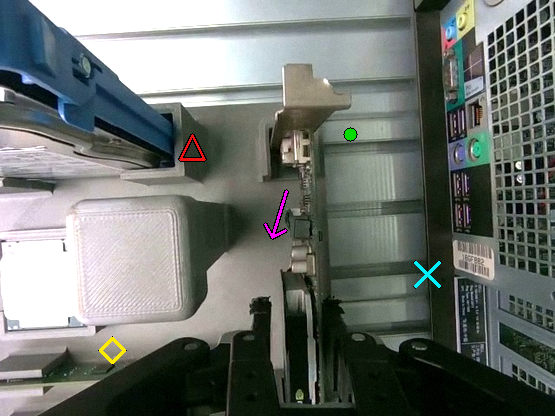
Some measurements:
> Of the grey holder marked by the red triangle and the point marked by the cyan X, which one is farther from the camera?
The point marked by the cyan X
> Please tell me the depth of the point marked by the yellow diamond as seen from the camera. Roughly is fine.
About 8in
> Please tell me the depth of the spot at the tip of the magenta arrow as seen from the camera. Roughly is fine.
About 8in
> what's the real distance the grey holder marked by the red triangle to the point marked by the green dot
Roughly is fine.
About 4in
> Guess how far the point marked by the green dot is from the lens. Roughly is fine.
About 9in
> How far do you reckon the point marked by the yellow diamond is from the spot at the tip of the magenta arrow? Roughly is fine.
About 5in
